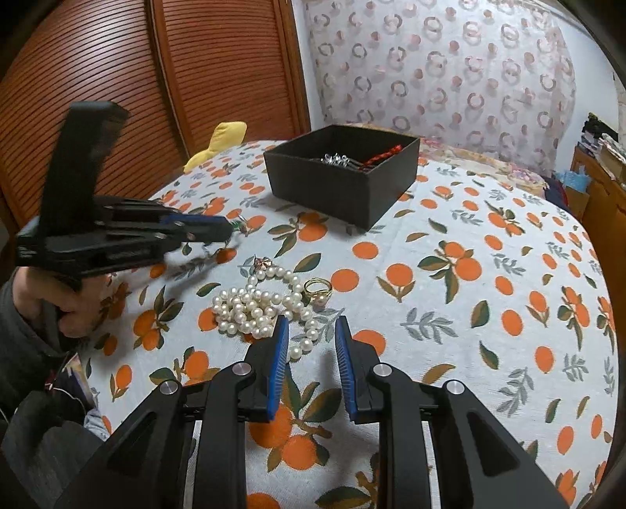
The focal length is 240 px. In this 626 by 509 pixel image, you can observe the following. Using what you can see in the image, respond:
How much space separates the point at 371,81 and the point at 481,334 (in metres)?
2.20

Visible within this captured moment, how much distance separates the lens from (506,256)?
0.17 meters

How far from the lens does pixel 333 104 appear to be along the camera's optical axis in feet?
6.28

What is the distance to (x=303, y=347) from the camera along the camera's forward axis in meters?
0.14

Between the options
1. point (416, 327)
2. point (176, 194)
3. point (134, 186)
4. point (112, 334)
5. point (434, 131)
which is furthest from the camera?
point (434, 131)

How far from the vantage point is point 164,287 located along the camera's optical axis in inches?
7.72

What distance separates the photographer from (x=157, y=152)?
2.287 ft

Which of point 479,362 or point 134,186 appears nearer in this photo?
point 479,362

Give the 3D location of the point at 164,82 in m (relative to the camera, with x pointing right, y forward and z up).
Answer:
(-0.534, 0.559, 0.662)

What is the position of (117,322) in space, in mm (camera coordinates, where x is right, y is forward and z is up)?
(-187, 171, -56)

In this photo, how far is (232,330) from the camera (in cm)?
15.3

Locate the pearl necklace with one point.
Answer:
(260, 304)

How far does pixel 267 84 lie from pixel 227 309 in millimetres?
1246

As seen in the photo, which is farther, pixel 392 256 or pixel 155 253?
pixel 392 256

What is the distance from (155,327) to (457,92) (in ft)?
7.15

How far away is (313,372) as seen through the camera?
131 mm

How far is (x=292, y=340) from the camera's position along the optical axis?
14.8cm

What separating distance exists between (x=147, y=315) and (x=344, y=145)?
0.31 m
